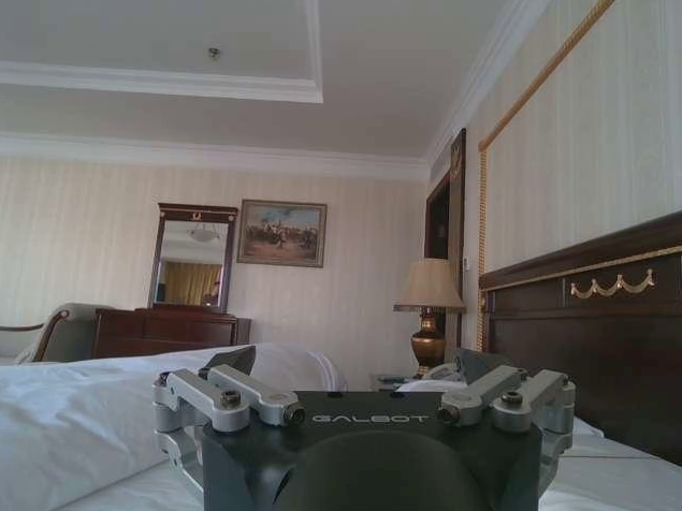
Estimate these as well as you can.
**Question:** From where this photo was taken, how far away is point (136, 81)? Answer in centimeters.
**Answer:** 304.8 cm

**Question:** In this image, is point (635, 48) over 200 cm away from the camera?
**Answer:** No

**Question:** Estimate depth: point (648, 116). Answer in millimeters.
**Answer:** 1109 mm

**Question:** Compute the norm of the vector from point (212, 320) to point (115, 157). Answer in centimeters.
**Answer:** 198.7 cm

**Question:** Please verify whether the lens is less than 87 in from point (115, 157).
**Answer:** No

